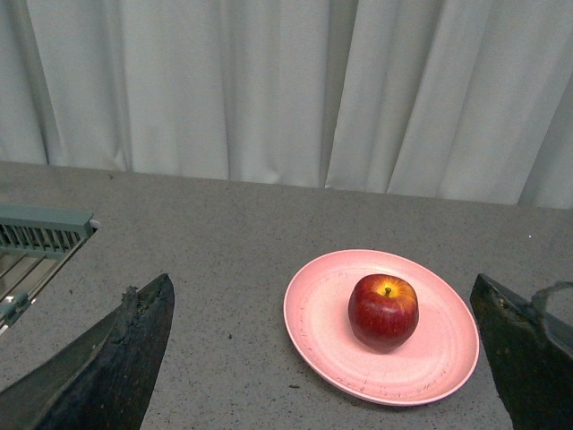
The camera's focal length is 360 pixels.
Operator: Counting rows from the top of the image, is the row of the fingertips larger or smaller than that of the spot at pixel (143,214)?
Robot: Larger
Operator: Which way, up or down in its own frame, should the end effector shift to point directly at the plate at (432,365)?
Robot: Down
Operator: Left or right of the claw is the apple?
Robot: Right
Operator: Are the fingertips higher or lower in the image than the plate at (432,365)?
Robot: Higher
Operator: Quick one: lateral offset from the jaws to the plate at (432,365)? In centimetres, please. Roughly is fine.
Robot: Right: 15 cm
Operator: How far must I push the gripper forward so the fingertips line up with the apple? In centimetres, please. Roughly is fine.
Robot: 20 cm
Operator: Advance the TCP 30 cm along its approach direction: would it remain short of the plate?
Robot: Nope
